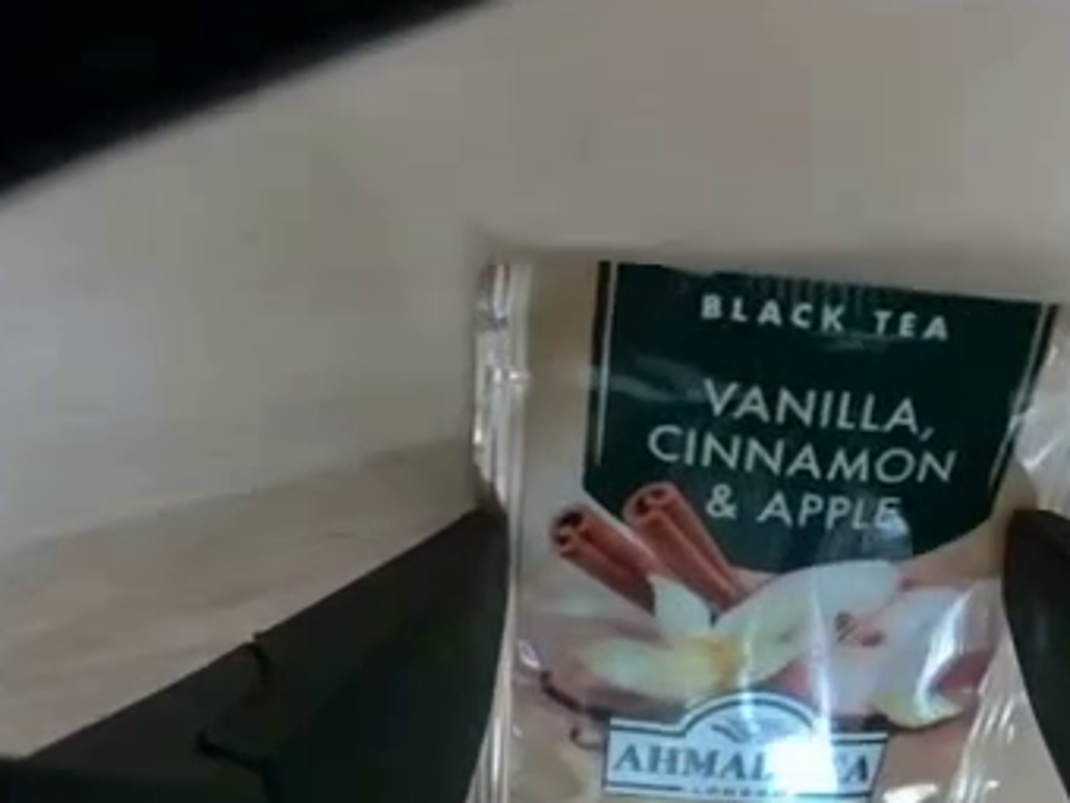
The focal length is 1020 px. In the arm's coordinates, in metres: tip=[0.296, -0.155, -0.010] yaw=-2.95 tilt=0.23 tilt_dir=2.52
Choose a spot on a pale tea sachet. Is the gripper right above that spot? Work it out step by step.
Pale tea sachet: at (756, 584)
Spot straight below the gripper: (760, 564)
Error right in the image ≈ -0.001 m
Error up in the image ≈ -0.002 m
Image right, in the arm's axes = (cos(yaw), sin(yaw)) = (cos(-2.95), sin(-2.95)) = (-0.982, -0.190)
Image up, in the arm's axes = (-sin(yaw), cos(yaw)) = (0.190, -0.982)
Move = error right × image right + error up × image up = -0.001 × (-0.982, -0.190) + (-0.002) × (0.190, -0.982) = (0.001, 0.002) m
Target = tip + move = (0.296, -0.155) + (0.001, 0.002) = (0.297, -0.153) m
Distance to move = √(0.001² + 0.002²) = 0.002 m
Lined up (within 0.02 m)? 0.002 < 0.02, so yes
